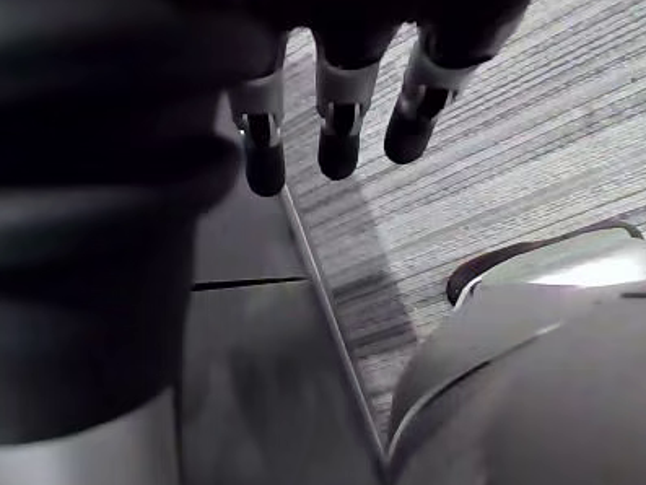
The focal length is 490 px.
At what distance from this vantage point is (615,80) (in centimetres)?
53.3

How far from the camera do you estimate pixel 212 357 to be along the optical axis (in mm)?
211

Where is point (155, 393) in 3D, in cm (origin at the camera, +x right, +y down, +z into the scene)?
(-2.1, 1.9, 5.9)

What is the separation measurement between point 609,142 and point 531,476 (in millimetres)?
518

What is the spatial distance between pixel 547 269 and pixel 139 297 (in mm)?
541

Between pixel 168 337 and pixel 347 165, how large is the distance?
16.4 centimetres

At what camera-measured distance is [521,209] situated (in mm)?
559

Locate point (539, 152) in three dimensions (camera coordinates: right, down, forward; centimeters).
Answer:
(22.8, -9.5, 55.6)

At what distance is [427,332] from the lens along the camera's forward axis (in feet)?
1.94

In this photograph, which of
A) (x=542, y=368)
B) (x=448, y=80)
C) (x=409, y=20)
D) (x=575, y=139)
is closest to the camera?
(x=409, y=20)

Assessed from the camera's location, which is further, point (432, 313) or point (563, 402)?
point (432, 313)

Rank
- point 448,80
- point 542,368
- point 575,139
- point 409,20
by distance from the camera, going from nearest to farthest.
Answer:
point 409,20 < point 542,368 < point 448,80 < point 575,139

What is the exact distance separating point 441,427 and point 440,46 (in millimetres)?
90

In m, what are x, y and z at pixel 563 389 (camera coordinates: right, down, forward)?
(0.052, 0.032, 0.110)

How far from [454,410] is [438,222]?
494 mm

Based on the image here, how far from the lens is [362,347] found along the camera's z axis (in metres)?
0.62

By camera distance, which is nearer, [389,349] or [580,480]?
[580,480]

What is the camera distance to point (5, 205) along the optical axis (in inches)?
1.61

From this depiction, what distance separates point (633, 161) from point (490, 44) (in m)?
0.50

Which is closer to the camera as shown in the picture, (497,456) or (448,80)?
(497,456)

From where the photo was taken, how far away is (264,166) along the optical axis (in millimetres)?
165

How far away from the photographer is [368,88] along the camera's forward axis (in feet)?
0.54

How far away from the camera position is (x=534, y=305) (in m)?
0.14
